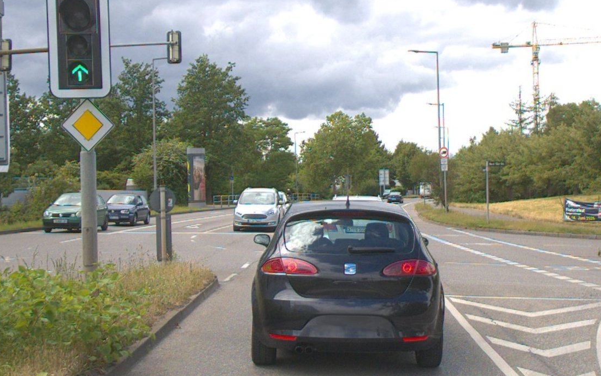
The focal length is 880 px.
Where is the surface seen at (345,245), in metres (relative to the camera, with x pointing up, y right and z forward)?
(-0.49, 0.40, 7.83)

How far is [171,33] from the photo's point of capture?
27.4m

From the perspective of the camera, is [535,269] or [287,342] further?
[535,269]

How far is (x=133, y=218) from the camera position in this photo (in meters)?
39.9

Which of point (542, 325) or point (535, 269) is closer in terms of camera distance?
point (542, 325)

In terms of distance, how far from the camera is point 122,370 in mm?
7350

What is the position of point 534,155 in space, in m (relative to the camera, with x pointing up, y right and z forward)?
(2.24, 16.96, 63.47)

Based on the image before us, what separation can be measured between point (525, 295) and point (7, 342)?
8669mm

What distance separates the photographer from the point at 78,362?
6.74 metres

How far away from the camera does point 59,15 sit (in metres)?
9.47

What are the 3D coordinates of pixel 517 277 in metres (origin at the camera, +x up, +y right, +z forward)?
(-1.61, 4.06, 16.43)

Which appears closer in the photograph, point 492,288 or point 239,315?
point 239,315

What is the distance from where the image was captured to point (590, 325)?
414 inches

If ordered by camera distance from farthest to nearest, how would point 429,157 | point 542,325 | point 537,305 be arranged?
point 429,157, point 537,305, point 542,325

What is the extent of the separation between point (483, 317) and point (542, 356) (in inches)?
106

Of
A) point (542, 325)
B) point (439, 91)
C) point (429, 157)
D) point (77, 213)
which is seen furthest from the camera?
point (439, 91)

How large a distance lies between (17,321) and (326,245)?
2.62 meters

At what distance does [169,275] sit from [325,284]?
646 centimetres

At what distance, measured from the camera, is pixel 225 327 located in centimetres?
1020

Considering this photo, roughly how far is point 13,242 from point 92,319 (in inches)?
869

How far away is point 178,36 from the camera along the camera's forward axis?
2755 cm

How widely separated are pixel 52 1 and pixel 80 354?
4.18 metres

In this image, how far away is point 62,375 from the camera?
624cm
